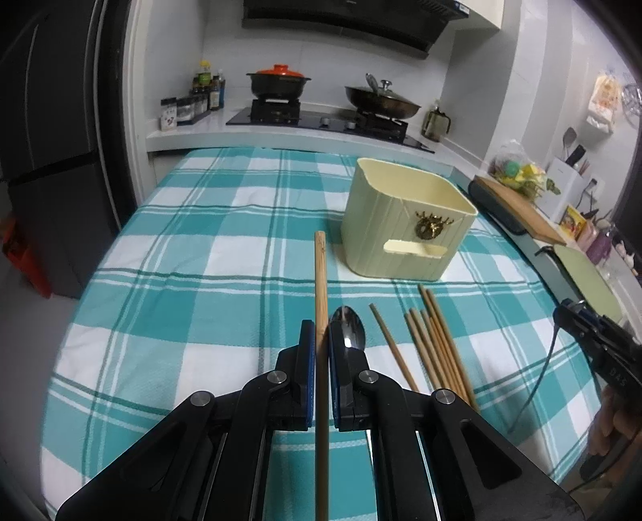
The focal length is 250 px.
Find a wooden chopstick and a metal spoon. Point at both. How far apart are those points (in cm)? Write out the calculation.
Wooden chopstick: at (377, 317), depth ≈ 27.8 cm
Metal spoon: at (353, 330), depth ≈ 24.1 cm
Offset across the image ≈ 3.4 cm
Depth offset = 27.8 - 24.1 = 3.7 cm
Total distance = sqrt(offset across the image^2 + depth offset^2) = sqrt(3.4^2 + 3.7^2) = 5.0 cm
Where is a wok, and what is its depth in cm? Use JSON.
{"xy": [382, 102], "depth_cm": 72.8}
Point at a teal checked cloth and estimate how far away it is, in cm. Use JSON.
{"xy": [204, 286], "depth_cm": 27.3}
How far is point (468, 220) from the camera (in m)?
0.27
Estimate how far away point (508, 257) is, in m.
0.45
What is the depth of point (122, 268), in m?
0.26
